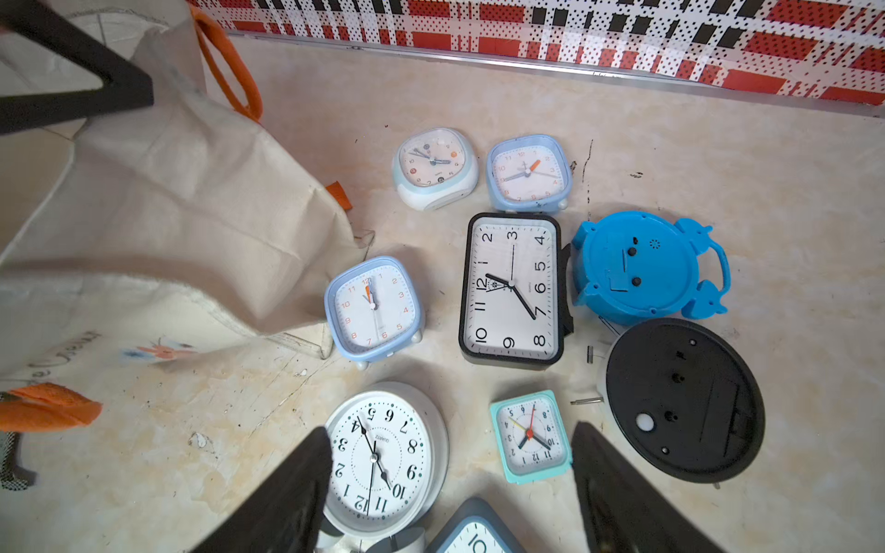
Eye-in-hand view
- To reach the light-blue square alarm clock at pixel 373,304, does the small teal clock at pixel 527,419 need to go left or right, judging by the image?
= left
- Is the small teal clock at pixel 527,419 thinner than 10 cm in width? Return a boolean.
= true
- Is the light-blue square alarm clock at pixel 373,304 too wide for a 7 cm grip? Return a boolean.
= true
- To get the light-blue square alarm clock at pixel 373,304 to the small teal clock at pixel 527,419, which way does it have to go in the frame: down or up?
= down
